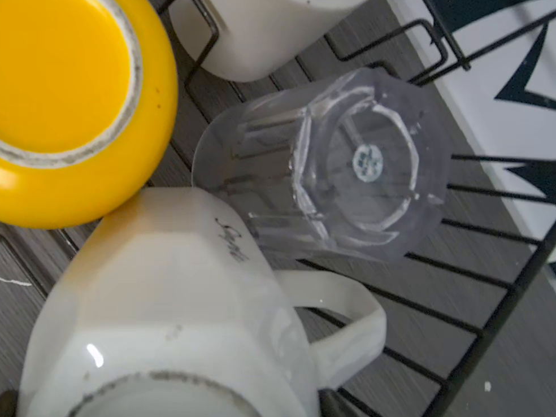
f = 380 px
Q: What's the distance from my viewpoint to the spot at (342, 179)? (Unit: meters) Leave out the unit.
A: 0.142
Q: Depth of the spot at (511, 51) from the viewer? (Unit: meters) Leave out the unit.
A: 0.347
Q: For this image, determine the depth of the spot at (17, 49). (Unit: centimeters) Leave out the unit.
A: 7.8
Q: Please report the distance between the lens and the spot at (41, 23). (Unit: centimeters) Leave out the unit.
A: 8.0
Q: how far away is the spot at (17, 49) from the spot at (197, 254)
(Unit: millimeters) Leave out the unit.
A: 64
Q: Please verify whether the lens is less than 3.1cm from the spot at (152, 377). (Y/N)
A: N
